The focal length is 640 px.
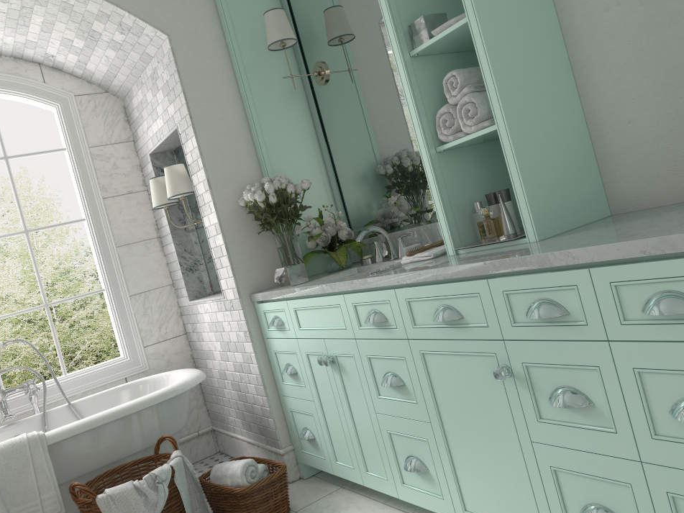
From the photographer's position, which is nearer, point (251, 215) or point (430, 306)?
point (430, 306)

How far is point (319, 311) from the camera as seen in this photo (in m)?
3.17

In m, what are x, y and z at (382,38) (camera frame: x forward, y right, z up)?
(3.35, 0.21, 1.16)

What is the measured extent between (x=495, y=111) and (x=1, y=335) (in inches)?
330

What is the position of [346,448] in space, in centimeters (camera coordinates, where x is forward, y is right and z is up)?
(329, 2, -98)

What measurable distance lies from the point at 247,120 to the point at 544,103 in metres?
2.09

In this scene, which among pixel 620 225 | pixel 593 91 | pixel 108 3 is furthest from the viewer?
pixel 108 3

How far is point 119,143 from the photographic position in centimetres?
471

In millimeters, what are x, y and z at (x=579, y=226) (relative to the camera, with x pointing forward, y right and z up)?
(2385, 894, 114)

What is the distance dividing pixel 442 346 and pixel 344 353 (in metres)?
0.75

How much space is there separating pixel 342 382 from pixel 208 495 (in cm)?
105

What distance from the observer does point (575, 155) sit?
242cm

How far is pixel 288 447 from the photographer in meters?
3.84

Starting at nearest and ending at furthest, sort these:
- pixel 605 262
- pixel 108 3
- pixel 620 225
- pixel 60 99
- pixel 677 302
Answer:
pixel 677 302 < pixel 605 262 < pixel 620 225 < pixel 108 3 < pixel 60 99

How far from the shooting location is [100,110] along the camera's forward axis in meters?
4.66

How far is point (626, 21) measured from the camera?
7.34 ft

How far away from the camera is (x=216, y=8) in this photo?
3900mm

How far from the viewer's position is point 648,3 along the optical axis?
2157 millimetres

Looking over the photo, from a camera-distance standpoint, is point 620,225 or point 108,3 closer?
point 620,225

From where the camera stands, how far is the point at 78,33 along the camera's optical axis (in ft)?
13.1

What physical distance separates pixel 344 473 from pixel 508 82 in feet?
7.07

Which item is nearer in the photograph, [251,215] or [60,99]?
[251,215]

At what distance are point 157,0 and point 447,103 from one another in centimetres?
203
